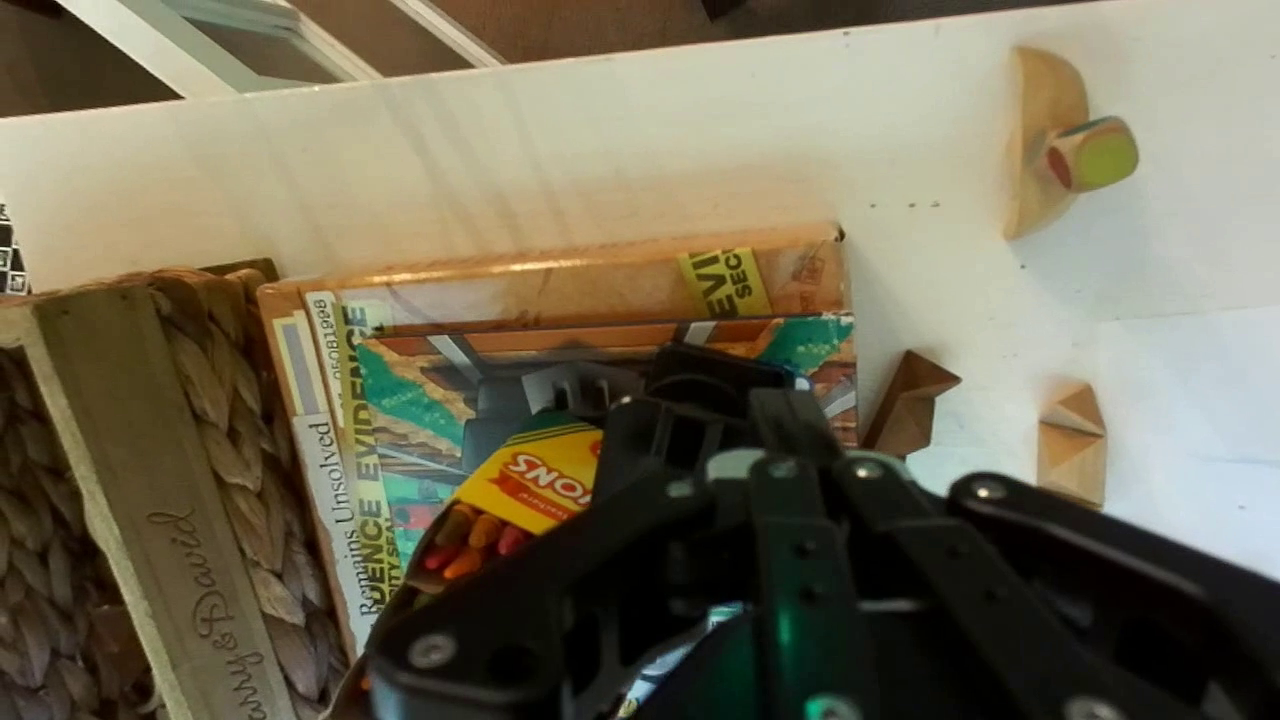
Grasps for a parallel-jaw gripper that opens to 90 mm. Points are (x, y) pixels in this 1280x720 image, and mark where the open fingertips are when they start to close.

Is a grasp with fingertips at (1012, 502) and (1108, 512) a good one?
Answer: No

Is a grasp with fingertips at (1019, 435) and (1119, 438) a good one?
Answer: Yes

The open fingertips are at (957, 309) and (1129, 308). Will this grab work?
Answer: No

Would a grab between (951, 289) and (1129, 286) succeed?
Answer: No

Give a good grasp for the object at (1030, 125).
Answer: [[996, 157], [1142, 136]]

